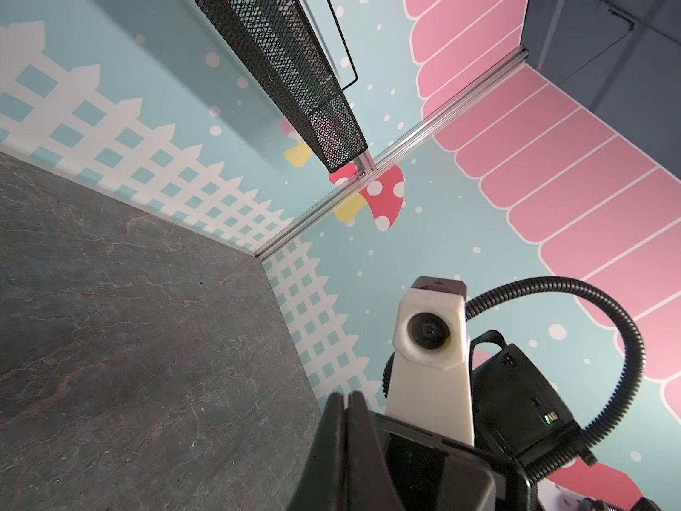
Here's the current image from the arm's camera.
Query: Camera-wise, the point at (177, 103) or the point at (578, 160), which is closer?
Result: The point at (177, 103)
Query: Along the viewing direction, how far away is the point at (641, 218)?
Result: 59.8 centimetres
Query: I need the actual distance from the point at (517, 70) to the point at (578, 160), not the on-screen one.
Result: 29.8 centimetres
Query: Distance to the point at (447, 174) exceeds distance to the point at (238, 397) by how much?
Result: 27.9 centimetres
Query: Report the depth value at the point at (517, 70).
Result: 77.3 centimetres
